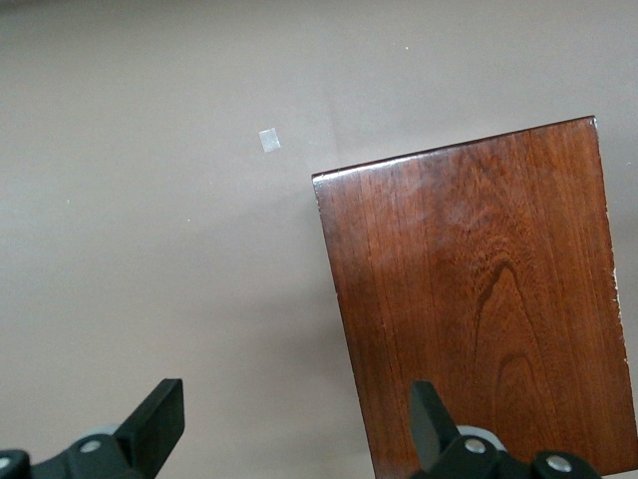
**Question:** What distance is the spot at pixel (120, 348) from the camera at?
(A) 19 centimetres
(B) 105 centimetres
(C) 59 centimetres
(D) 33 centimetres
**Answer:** C

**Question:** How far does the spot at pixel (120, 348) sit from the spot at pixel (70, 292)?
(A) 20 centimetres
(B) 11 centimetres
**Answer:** B

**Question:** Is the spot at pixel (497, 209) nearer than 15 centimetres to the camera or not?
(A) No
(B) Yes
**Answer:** A

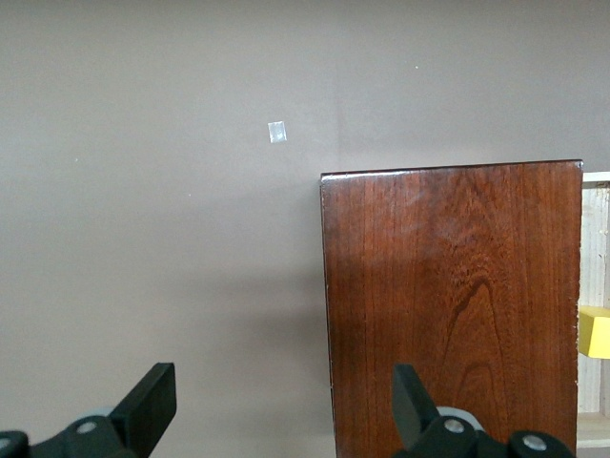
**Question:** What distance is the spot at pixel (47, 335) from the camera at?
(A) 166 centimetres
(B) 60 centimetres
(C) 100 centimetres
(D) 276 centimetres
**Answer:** B

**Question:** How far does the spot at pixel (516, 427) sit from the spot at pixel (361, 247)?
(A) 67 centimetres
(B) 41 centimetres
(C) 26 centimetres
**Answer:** C

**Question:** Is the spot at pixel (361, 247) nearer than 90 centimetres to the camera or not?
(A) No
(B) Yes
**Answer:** B

